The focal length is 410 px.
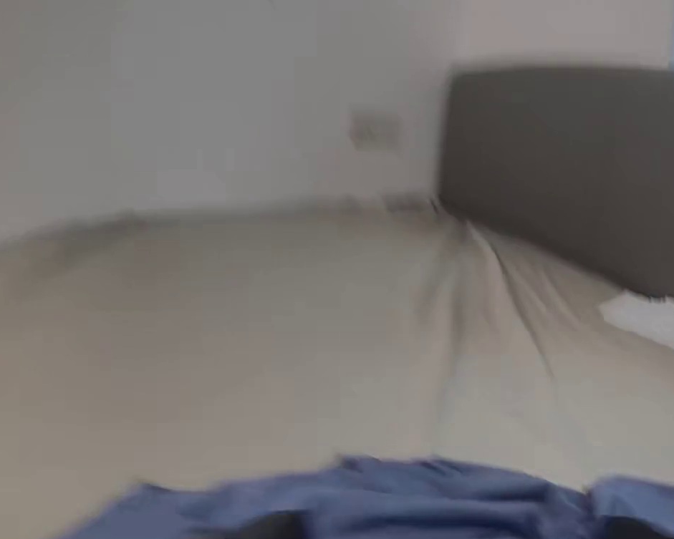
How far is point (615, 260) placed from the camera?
736 mm

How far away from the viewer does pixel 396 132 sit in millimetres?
1381

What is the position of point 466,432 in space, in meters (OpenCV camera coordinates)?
(0.123, 0.161, 0.363)

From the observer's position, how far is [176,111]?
1.154 m

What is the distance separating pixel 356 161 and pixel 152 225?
0.680 meters

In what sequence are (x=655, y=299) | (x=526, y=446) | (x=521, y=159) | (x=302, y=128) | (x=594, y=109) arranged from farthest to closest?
(x=302, y=128), (x=521, y=159), (x=594, y=109), (x=655, y=299), (x=526, y=446)

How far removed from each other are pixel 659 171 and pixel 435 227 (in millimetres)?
635

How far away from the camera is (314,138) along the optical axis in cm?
131.2

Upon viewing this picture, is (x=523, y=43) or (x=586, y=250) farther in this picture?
(x=523, y=43)

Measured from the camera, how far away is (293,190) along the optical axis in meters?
1.350

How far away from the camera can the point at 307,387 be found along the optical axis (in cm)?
44.3

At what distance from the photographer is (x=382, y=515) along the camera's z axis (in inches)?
10.29

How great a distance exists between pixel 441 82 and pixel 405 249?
784 mm

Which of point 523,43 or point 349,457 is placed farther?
point 523,43

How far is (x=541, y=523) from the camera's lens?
0.767 feet

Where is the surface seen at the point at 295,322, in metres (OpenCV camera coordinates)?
(-0.061, 0.074, 0.589)

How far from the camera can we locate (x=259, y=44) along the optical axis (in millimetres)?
1156

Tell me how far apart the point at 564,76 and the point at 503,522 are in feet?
3.242

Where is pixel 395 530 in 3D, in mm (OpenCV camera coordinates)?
(33, 189, 255)

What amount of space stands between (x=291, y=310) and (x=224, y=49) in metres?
0.927

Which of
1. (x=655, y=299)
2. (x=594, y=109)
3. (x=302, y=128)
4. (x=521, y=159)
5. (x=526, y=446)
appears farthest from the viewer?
(x=302, y=128)

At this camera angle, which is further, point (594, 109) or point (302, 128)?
point (302, 128)

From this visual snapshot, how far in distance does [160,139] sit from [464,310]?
103.2cm
